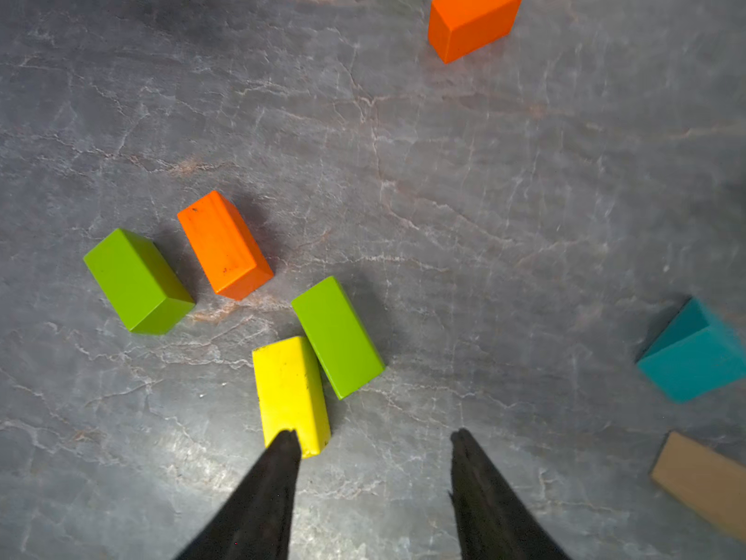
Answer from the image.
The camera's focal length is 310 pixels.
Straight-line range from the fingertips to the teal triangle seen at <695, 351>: 20.2 centimeters.
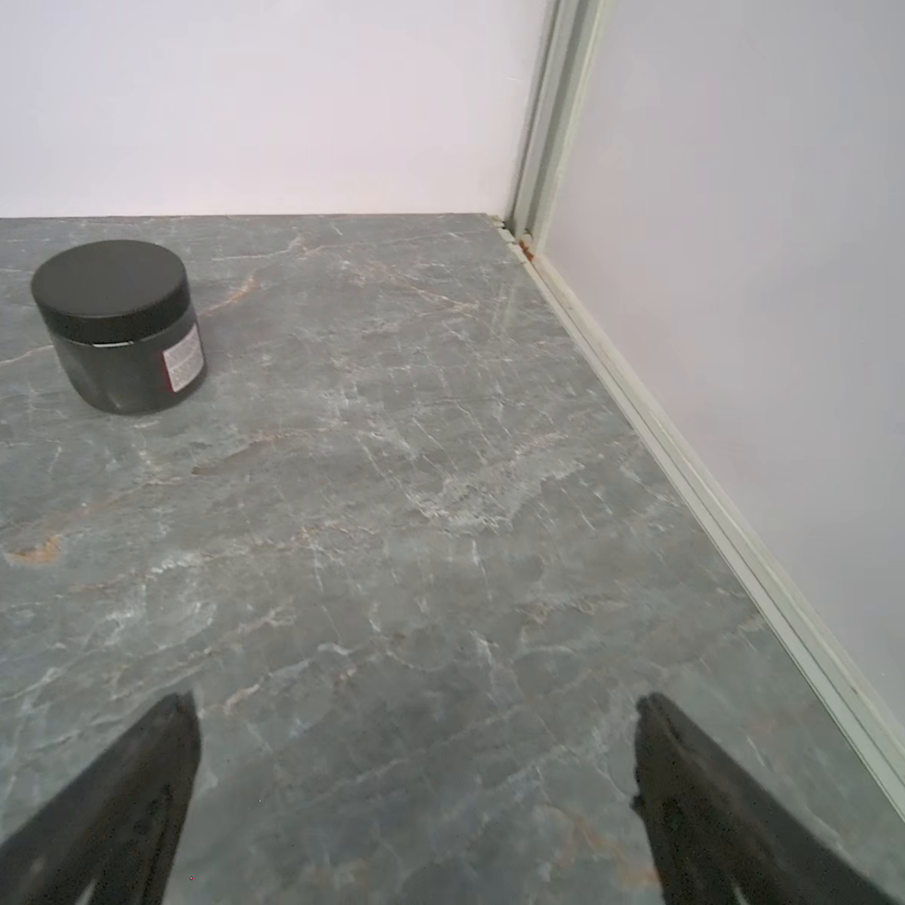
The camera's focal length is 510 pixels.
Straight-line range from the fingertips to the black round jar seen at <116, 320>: 21.9 centimeters.
